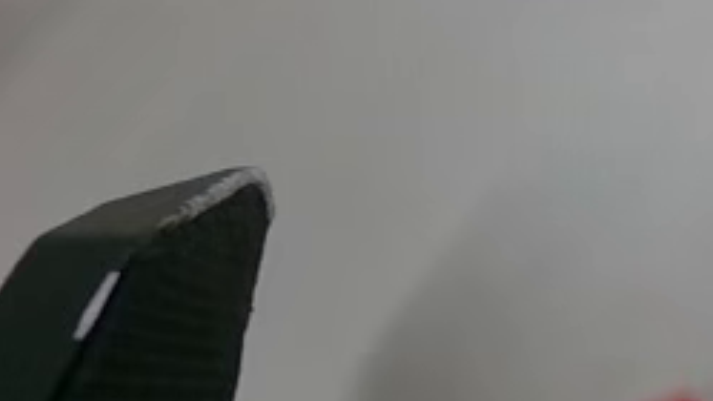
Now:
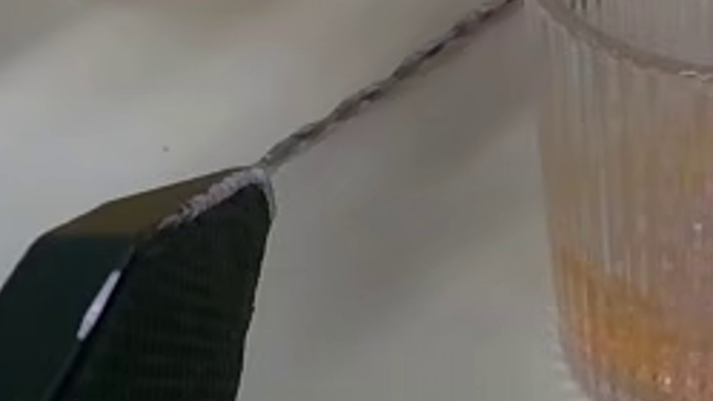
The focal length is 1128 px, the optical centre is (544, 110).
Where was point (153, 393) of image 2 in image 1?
on the gripper
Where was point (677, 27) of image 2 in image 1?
out of view
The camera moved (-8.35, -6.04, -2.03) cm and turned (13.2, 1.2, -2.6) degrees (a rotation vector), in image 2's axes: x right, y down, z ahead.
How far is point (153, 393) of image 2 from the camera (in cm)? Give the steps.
In image 1: it moves with the camera, so can't triangulate
Estimated depth ≈ 7.3 cm
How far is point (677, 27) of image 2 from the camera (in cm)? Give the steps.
In image 1: out of view, so can't triangulate
Estimated depth ≈ 19.8 cm
